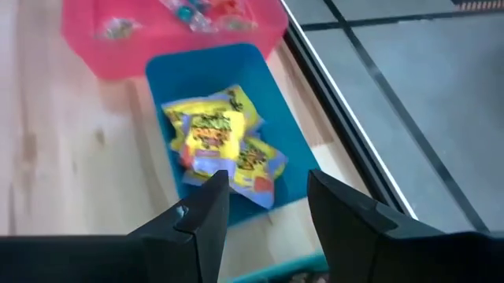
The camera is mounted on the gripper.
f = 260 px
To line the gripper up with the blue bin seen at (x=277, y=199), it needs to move 1.8 centimeters right.
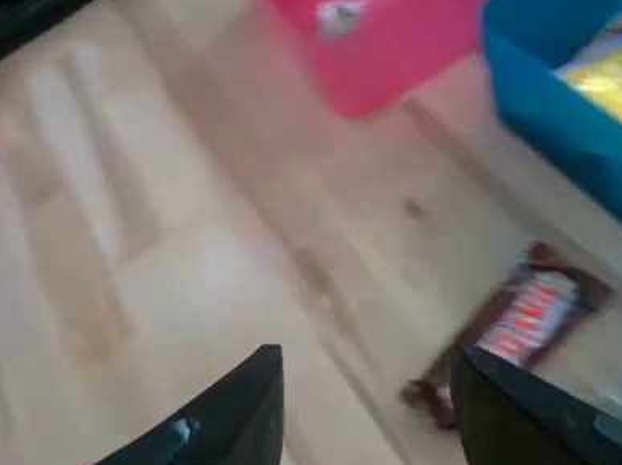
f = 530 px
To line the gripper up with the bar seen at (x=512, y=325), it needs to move 6.8 centimeters right.
